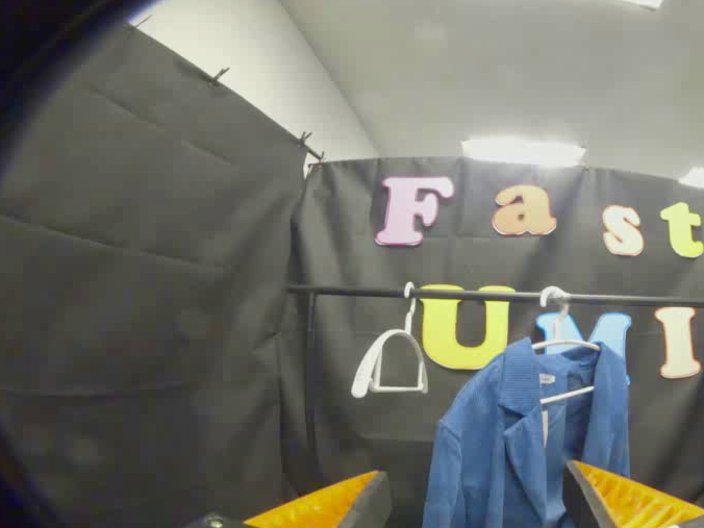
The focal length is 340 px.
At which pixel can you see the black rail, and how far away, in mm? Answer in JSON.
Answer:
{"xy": [639, 299], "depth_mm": 400}

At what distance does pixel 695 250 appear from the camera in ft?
2.691

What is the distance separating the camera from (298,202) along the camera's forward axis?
141.4 cm

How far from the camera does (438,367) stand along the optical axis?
1.049m

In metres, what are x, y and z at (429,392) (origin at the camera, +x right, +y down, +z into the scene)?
(0.239, 0.484, 1.009)

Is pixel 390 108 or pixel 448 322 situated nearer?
pixel 448 322

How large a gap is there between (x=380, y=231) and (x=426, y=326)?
457mm

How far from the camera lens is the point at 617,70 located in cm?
152.3

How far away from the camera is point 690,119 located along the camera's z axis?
4.870 feet

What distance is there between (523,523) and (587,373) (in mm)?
342

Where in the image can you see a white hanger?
[556,341]

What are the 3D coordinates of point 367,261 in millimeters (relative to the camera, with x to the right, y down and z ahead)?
(56, -9, 1262)

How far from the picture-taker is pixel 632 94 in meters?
1.659

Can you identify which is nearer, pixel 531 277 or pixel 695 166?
pixel 531 277

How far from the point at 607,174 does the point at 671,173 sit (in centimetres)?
269.4

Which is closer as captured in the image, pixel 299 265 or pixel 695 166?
pixel 299 265

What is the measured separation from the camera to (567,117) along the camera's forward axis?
2.310 metres

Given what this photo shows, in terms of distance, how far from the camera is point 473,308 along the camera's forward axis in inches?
43.41

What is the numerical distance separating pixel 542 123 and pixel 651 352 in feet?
8.784
